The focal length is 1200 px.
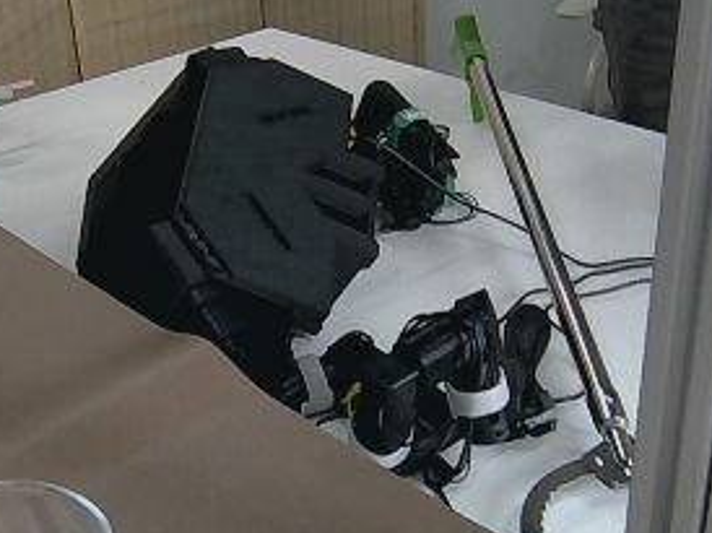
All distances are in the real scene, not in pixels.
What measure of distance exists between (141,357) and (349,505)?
205 mm

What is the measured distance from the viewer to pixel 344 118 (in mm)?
976

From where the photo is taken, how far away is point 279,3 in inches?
94.53

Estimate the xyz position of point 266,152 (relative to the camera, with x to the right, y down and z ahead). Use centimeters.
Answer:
(-6.7, -8.5, 90.3)

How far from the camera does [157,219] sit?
34.92 inches

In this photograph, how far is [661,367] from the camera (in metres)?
0.409

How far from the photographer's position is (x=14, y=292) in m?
0.840

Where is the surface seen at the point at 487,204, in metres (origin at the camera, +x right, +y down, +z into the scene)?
(0.126, -0.060, 1.187)

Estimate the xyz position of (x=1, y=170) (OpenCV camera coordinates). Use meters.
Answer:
(-0.408, -0.111, 1.366)

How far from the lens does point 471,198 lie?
3.931 feet

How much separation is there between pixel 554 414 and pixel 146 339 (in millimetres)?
283

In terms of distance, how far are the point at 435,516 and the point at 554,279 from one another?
0.334 m

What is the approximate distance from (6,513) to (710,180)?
9.03 inches

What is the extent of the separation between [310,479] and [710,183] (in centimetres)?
31.1

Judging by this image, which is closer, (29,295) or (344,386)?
(344,386)

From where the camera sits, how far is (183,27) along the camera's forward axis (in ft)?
7.515

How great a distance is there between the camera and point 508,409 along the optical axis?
0.736m

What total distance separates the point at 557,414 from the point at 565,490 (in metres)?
0.083

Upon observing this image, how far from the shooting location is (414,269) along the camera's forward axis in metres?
1.068
